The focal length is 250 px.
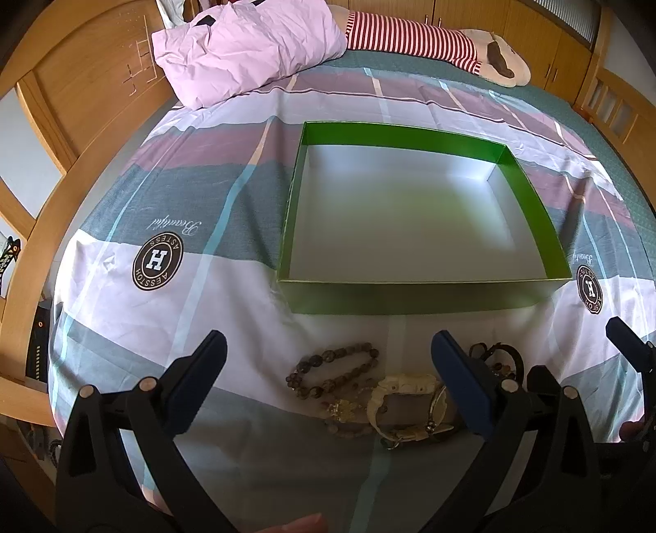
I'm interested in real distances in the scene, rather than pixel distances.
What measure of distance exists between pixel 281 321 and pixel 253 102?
0.471 metres

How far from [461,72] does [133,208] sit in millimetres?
1046

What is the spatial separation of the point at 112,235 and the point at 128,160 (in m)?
0.196

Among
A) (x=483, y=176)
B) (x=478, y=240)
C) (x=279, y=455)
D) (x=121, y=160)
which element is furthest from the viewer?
(x=121, y=160)

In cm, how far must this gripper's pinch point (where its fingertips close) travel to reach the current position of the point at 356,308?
8.5

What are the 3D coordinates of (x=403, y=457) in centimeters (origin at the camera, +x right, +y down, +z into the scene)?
(6.4, 16.7, 15.9)

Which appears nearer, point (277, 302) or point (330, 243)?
point (277, 302)

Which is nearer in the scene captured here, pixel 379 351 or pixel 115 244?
pixel 379 351

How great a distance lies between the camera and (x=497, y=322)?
216 mm

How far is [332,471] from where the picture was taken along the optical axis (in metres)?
0.156

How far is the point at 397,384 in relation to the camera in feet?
0.634

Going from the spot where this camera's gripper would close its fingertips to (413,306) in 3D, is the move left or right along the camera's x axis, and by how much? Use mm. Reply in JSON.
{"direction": "right", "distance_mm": 74}

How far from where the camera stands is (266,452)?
6.50 inches

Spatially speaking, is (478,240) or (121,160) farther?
(121,160)

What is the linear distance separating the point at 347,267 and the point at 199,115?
1.581ft

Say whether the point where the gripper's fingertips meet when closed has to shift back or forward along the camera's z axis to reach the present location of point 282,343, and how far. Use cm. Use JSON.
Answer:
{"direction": "forward", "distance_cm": 8.5}

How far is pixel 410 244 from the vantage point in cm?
26.4

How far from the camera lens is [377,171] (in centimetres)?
32.3

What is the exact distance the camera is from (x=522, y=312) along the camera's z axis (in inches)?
8.59

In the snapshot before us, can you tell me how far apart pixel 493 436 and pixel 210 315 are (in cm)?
24.5

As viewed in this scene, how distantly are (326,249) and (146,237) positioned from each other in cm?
24.8

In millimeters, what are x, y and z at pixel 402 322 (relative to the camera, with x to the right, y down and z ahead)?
(69, 57, 223)

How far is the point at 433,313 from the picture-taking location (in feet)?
0.740

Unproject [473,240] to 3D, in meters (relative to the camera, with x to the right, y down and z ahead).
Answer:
(0.175, -0.024, 0.266)

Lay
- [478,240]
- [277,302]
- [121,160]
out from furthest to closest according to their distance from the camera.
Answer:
[121,160] → [478,240] → [277,302]

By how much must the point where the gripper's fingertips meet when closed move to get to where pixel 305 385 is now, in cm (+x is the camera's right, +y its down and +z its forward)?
(-1.9, 7.2, 6.7)

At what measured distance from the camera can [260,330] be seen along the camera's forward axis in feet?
0.727
